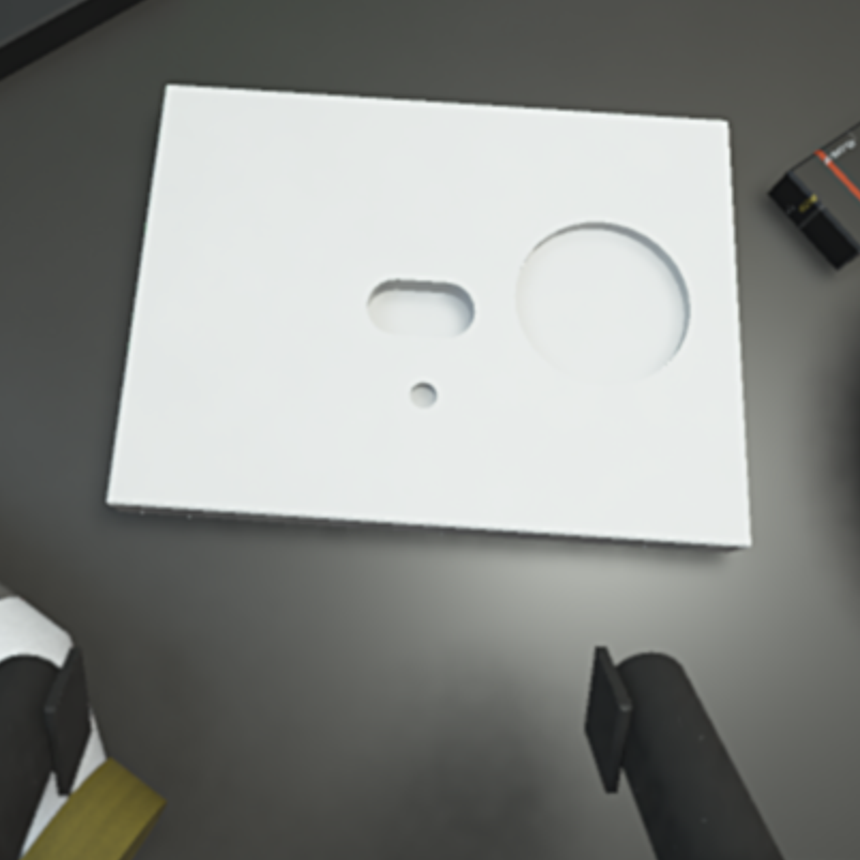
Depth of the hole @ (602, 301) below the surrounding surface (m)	0.004
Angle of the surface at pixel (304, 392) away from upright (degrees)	90
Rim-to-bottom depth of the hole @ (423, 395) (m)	0.004
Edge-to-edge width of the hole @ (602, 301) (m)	0.040
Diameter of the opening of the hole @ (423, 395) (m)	0.006
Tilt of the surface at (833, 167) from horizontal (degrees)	0
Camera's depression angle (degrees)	75
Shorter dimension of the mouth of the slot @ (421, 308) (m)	0.014
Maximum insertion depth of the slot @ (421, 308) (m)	0.007
